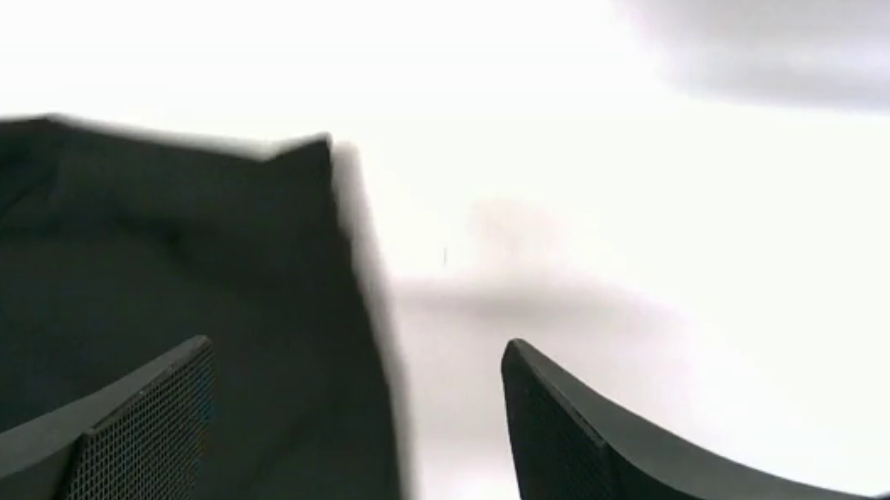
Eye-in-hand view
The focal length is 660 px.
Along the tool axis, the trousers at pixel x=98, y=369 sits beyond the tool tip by 8cm.
